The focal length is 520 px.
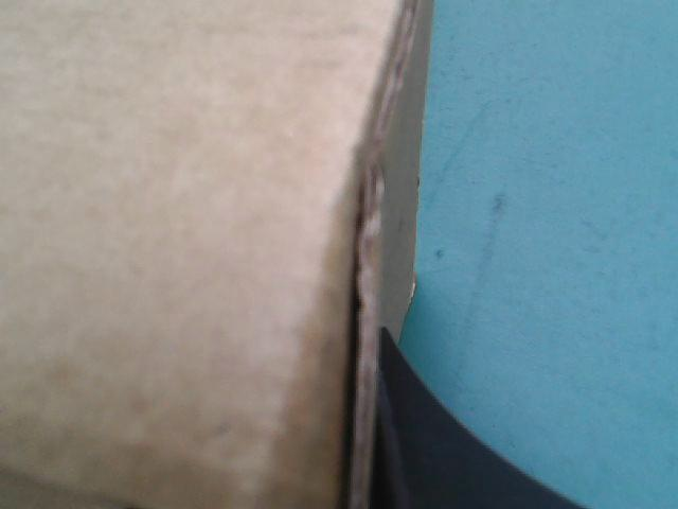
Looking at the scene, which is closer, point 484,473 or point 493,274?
point 484,473

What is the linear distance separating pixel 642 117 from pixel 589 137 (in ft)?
0.09

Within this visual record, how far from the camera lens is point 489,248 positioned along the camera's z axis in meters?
0.24

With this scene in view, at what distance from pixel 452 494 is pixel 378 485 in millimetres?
14

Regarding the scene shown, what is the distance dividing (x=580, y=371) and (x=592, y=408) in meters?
0.01

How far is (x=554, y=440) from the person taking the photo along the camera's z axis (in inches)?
8.20

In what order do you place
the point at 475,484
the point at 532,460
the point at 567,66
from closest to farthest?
the point at 475,484 → the point at 532,460 → the point at 567,66

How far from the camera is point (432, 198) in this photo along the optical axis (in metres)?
0.26

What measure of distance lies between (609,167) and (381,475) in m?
0.22

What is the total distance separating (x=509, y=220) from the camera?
0.807ft

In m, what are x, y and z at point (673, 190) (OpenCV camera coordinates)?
(0.150, -0.018, 0.236)

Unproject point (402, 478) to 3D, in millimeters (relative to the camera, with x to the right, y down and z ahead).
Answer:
(8, 31, 65)

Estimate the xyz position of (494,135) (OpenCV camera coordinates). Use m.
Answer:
(0.079, -0.048, 0.264)

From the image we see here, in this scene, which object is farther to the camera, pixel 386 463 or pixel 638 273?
pixel 638 273

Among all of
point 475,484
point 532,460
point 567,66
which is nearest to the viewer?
point 475,484

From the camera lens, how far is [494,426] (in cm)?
21.4

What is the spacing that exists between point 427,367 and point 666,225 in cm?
12.2

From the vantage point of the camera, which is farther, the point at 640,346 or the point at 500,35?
the point at 500,35

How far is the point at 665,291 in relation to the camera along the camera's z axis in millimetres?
221

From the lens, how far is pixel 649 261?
8.92 inches

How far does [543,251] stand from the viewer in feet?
0.78

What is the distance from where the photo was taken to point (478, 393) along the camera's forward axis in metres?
0.22

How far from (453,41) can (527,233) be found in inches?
4.67
